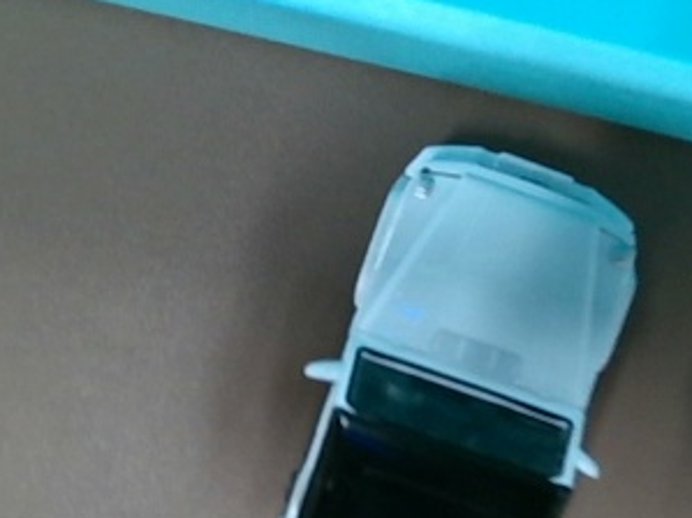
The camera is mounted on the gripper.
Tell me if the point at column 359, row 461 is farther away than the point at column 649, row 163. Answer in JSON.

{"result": false}

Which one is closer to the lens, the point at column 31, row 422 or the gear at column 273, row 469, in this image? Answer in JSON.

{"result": null}

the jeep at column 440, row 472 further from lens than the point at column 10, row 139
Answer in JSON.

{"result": false}

